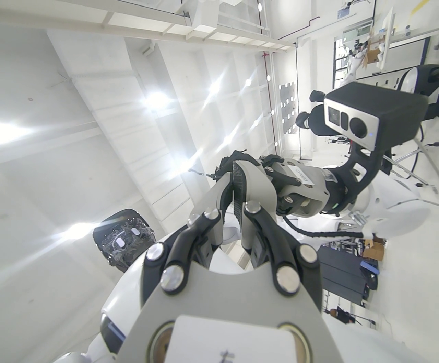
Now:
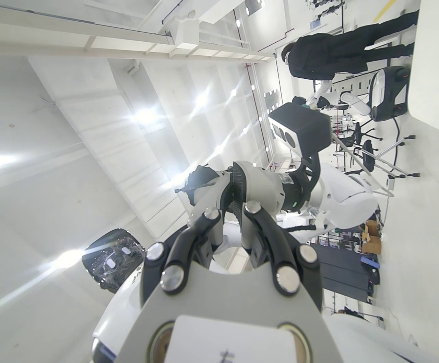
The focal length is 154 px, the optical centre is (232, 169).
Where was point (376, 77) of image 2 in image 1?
[406, 76]
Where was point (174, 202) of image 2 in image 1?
[179, 188]
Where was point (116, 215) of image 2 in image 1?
[123, 195]
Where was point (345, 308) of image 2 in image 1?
[338, 308]
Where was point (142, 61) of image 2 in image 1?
[158, 41]
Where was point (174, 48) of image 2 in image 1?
[191, 30]
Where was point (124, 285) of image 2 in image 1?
[133, 267]
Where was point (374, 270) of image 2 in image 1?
[372, 275]
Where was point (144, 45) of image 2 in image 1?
[161, 25]
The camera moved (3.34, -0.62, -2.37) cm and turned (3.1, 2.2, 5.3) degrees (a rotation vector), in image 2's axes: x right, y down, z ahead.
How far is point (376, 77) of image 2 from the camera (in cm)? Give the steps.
In image 1: (406, 76)
Lens distortion: small
With the camera's turn undone = (406, 76) rotated by (-3.1, -2.2, -5.3) degrees = (380, 76)
Disparity in x = 380 − 376 = 4 px, too small to triangulate
Estimated depth ≈ 209.1 cm
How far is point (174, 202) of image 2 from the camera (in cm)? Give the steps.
In image 1: (179, 188)
Lens distortion: small
With the camera's turn undone = (179, 188) rotated by (-3.1, -2.2, -5.3) degrees = (174, 202)
Disparity in x = 174 − 174 = 0 px, too small to triangulate
Estimated depth ≈ 576.5 cm
